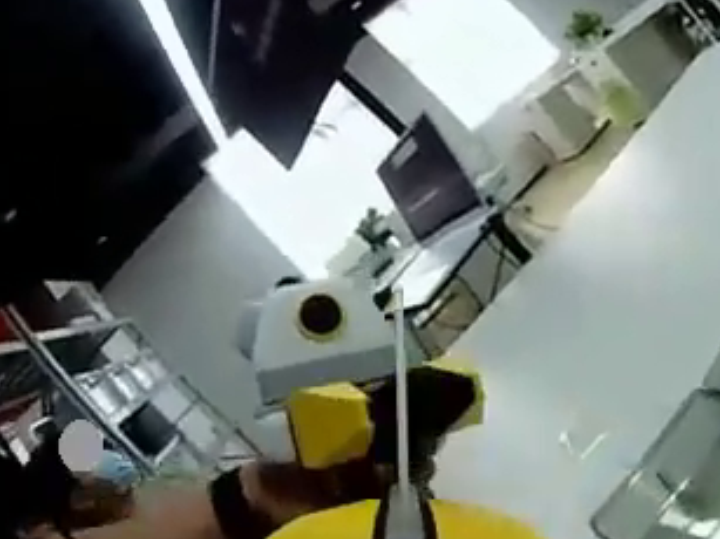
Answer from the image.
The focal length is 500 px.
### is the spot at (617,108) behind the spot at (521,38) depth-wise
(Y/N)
N.

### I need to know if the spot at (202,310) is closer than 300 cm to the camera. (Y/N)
N.

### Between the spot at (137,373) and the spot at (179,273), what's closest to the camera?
spot at (137,373)

